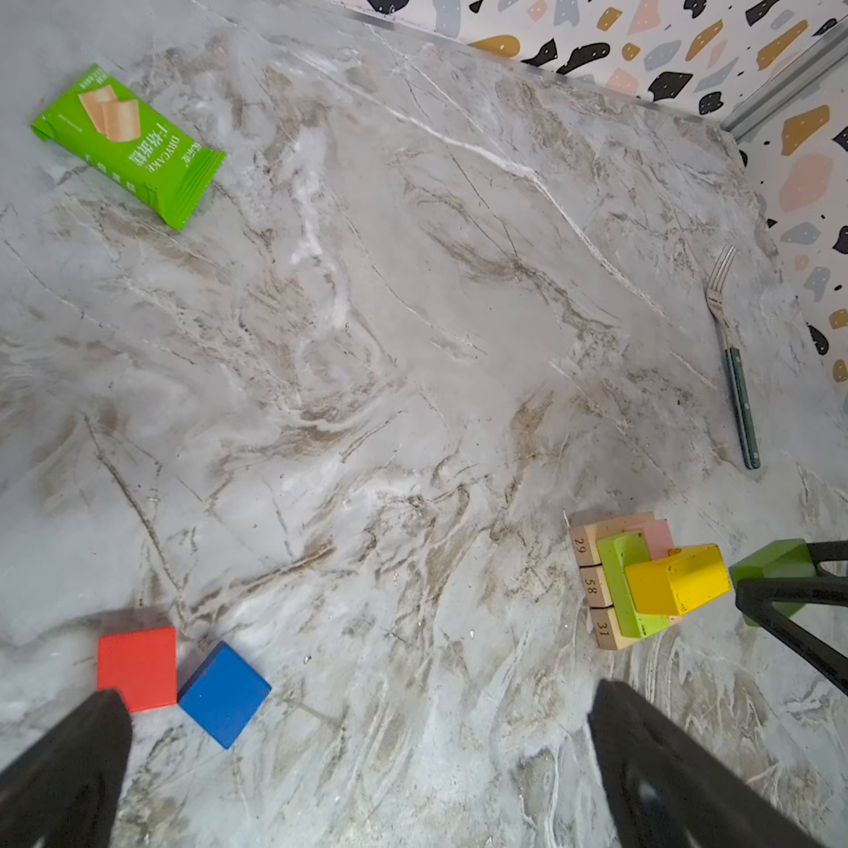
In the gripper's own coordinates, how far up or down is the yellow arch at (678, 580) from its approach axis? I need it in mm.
108 millimeters down
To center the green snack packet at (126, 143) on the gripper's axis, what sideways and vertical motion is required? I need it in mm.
123 millimeters to the left / 108 millimeters up
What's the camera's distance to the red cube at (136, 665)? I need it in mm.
201 millimeters
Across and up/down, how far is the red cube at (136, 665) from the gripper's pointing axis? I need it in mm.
94 millimeters to the left / 79 millimeters down
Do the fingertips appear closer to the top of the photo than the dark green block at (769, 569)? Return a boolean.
False
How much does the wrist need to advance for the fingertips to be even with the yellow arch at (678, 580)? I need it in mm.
159 millimeters
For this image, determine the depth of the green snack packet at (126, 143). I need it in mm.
256 millimeters
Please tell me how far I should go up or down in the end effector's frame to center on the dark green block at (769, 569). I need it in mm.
79 millimeters down
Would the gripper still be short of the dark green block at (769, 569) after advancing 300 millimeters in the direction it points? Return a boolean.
False
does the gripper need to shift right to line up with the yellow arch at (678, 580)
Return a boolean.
True
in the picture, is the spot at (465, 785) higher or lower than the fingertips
Lower
